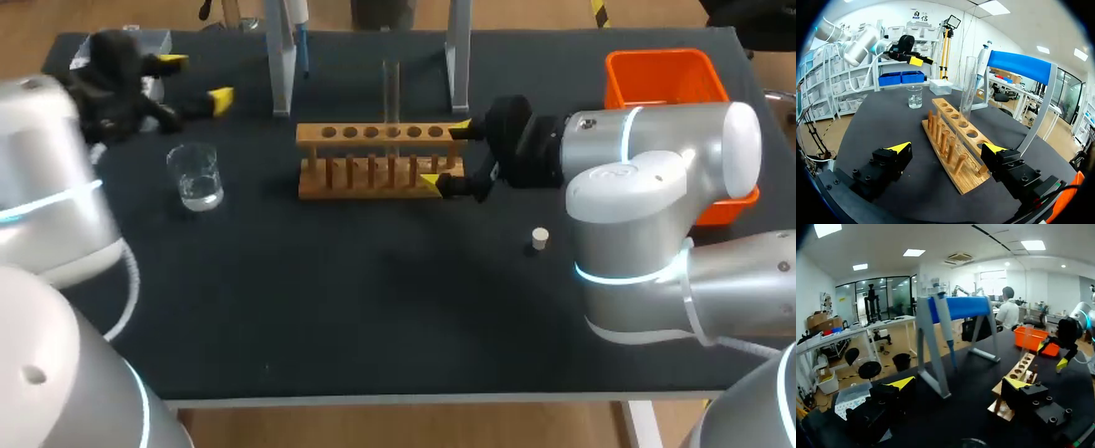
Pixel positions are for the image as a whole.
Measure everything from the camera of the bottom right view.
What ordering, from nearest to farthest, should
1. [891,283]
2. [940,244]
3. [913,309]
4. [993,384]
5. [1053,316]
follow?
[993,384]
[1053,316]
[940,244]
[891,283]
[913,309]

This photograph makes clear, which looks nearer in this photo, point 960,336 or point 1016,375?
point 1016,375

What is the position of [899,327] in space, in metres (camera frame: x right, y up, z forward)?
(-1.829, 0.335, 4.420)

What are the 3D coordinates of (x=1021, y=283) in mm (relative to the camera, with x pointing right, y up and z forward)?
(3317, 2398, 4064)

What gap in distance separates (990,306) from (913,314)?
5924 millimetres

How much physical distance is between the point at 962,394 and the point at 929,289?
4.870m

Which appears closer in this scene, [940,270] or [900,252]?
[900,252]

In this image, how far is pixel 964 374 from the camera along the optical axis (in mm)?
407

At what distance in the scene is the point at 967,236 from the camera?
2067 mm

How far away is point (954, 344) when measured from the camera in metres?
2.583

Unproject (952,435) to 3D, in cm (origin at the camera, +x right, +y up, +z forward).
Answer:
(0.7, -21.8, 18.9)

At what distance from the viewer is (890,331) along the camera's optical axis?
3.985 metres

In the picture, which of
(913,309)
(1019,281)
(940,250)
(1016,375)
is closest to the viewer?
(1016,375)

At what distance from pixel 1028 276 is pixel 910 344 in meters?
5.265

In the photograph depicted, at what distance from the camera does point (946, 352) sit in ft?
7.373

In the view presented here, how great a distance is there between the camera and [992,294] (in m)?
5.473

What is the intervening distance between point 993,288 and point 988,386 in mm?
6106

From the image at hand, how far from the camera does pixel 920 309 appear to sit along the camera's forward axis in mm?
272

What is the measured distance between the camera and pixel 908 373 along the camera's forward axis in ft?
1.380

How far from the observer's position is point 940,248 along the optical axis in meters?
2.838

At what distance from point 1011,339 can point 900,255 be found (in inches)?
162.86

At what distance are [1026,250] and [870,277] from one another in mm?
6198

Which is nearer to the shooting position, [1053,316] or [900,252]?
[1053,316]
